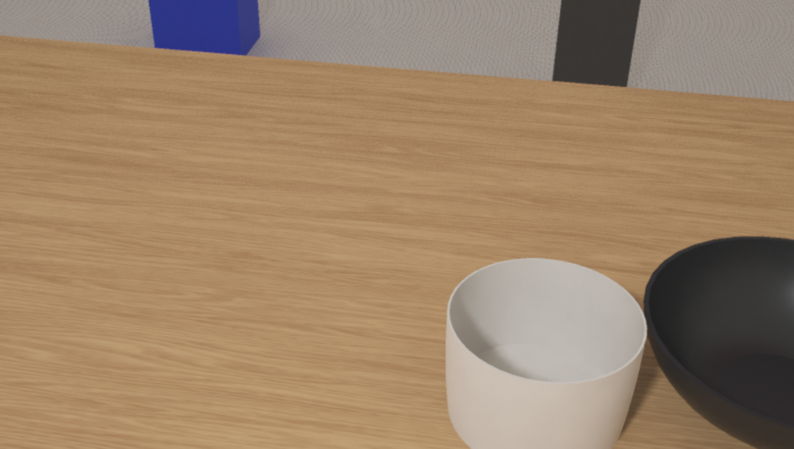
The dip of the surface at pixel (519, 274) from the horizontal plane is 90°.
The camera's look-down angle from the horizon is 34°.
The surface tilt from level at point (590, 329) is 87°.
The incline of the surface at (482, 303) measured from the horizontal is 89°.
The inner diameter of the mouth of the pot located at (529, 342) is 11 cm.
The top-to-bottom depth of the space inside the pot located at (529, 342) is 6 cm.
